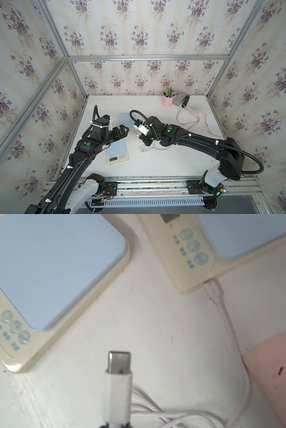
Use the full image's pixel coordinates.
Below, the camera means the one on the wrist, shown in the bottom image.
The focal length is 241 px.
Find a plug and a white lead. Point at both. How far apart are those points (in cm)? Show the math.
Plug: at (117, 388), depth ≈ 9.0 cm
White lead: at (249, 382), depth ≈ 22.6 cm
Offset across the image ≈ 13.2 cm
Depth offset = 22.6 - 9.0 = 13.6 cm
Straight-line distance = √(offset across the image² + depth offset²) = √(13.2² + 13.6²) = 19.0 cm
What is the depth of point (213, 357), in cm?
23.8
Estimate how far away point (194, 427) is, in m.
0.224
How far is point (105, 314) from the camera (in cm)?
26.0
